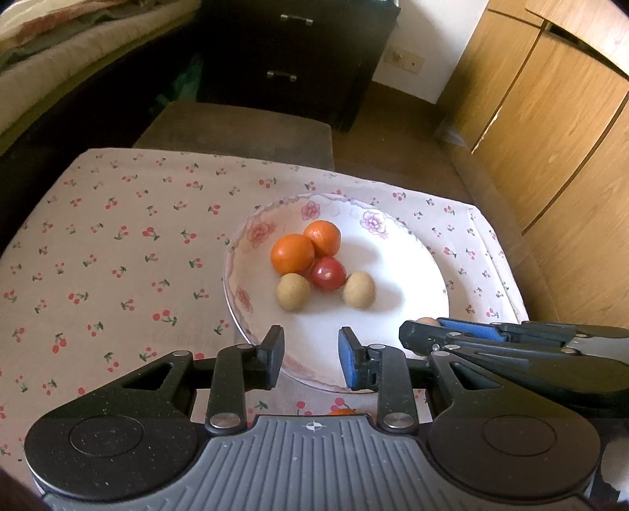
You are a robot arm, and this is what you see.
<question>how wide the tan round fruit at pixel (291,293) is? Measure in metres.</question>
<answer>0.024 metres</answer>
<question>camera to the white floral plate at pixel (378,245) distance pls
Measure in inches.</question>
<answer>11.3 inches</answer>
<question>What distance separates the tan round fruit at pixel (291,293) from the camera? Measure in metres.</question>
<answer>0.215 metres</answer>
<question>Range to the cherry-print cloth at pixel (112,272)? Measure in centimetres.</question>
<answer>20.8 centimetres</answer>
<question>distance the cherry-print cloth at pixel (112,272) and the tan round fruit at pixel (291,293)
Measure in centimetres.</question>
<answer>15.5 centimetres</answer>
